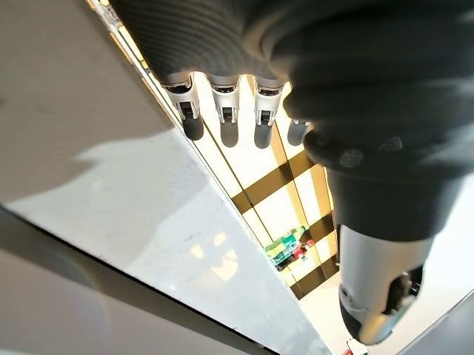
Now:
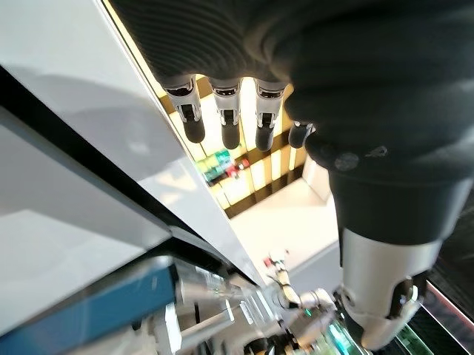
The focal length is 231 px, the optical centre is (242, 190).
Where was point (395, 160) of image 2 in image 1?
on the gripper
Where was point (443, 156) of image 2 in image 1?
on the gripper
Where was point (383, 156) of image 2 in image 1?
on the gripper
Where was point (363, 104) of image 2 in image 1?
on the gripper
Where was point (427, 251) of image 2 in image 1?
on the gripper
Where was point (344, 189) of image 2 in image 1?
on the gripper
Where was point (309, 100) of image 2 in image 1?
on the gripper
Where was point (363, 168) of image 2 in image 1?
on the gripper
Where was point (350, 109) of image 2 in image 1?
on the gripper
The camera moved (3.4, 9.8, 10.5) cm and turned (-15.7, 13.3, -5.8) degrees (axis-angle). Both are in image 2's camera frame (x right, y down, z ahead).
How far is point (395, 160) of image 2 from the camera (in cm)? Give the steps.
In image 1: it moves with the camera, so can't triangulate
Depth ≈ 6.7 cm
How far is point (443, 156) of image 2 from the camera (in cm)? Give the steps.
In image 1: it moves with the camera, so can't triangulate
Depth ≈ 6.3 cm
